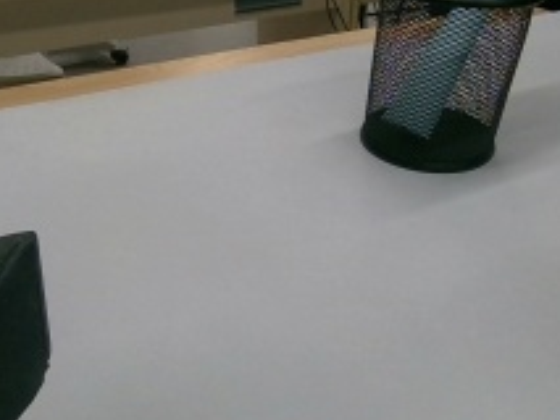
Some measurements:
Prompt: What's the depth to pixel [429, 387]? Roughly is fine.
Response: 21cm.

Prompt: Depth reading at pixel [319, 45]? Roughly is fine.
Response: 59cm.

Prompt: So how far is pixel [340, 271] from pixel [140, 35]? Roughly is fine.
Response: 135cm.

